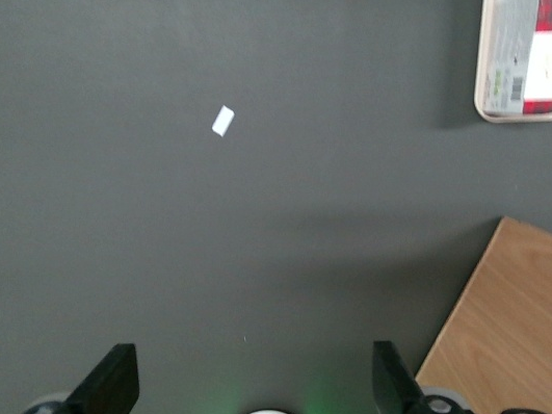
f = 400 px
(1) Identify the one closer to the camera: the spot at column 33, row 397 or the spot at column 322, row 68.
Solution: the spot at column 322, row 68
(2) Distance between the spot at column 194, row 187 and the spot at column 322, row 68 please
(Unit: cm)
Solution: 24.8 centimeters
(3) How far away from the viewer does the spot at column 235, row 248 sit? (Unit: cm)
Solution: 62.2 centimeters
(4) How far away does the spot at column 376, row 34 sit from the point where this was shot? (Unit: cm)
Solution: 54.7 centimeters
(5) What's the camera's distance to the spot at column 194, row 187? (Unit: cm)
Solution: 59.7 centimeters
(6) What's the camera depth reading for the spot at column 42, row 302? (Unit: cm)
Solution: 64.2 centimeters
